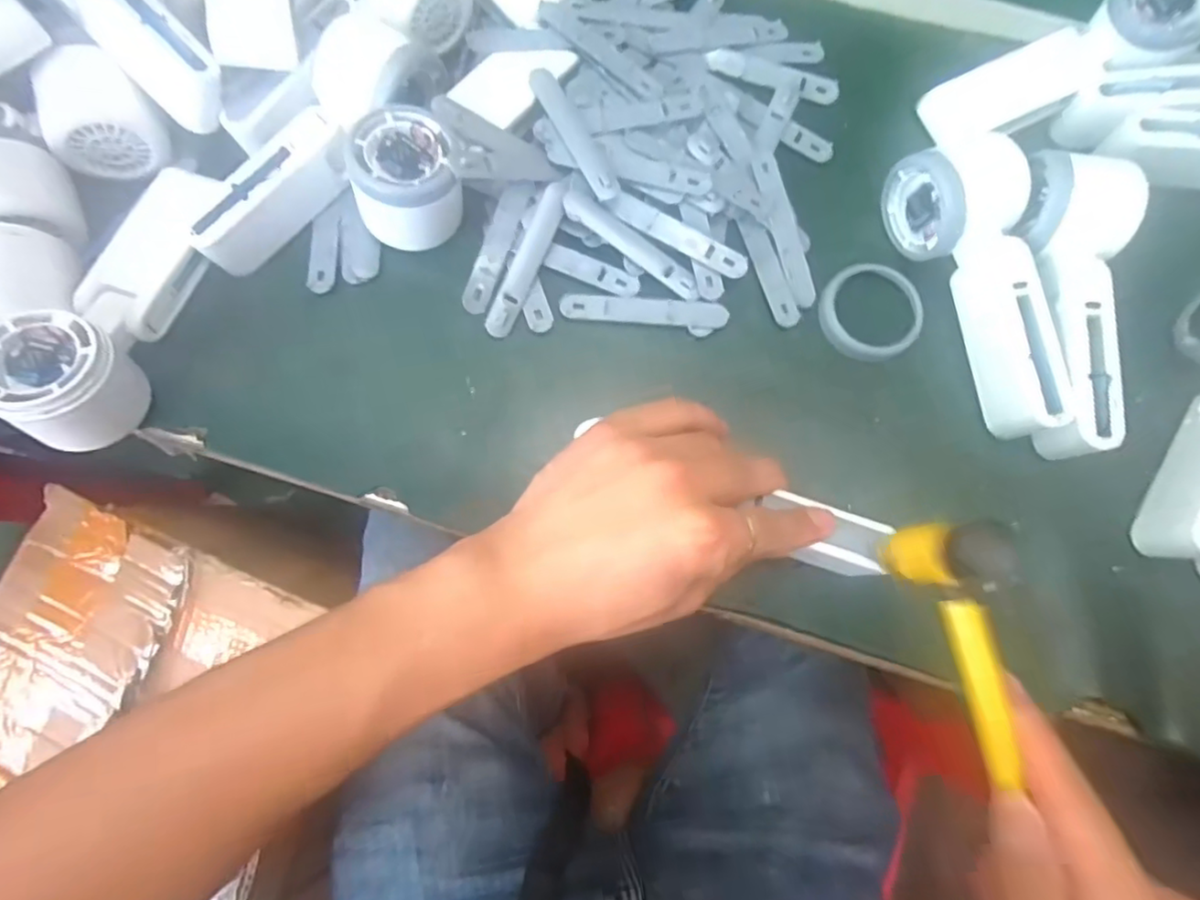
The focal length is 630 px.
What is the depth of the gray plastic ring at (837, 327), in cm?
36.9
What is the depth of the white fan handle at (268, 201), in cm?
35.6
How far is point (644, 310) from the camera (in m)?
0.360
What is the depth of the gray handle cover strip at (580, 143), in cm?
36.3
